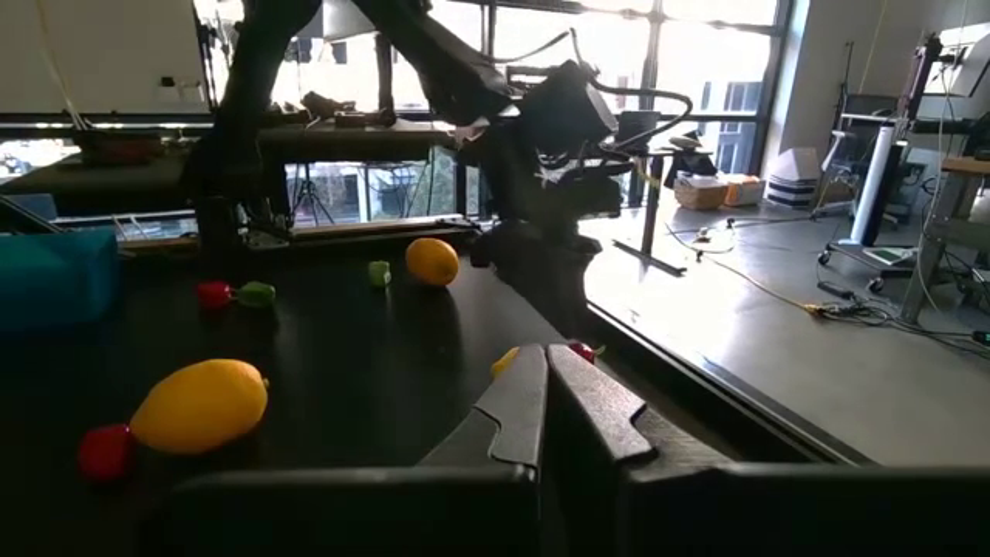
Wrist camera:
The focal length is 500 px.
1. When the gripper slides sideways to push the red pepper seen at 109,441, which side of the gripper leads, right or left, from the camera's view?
left
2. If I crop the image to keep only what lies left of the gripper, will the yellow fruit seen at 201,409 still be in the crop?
yes
